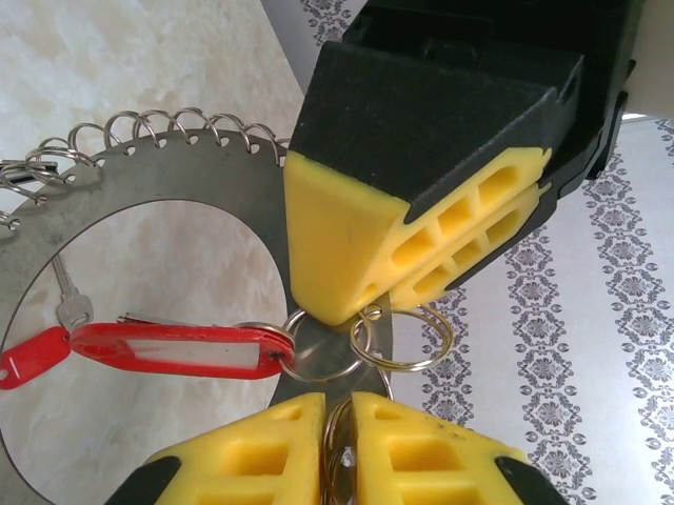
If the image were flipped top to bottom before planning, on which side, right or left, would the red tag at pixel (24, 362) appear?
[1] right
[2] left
2
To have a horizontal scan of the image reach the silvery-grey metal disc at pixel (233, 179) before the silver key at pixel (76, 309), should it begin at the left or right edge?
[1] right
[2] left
1
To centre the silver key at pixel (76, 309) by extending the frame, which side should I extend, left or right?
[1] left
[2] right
1
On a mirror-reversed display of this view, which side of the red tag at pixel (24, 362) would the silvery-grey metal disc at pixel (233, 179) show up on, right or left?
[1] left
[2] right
1
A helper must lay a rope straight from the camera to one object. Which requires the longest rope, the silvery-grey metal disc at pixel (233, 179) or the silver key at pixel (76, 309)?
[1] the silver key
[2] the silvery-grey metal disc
1
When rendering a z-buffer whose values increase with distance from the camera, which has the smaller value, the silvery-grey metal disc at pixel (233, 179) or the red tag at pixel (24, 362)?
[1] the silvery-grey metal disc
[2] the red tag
1
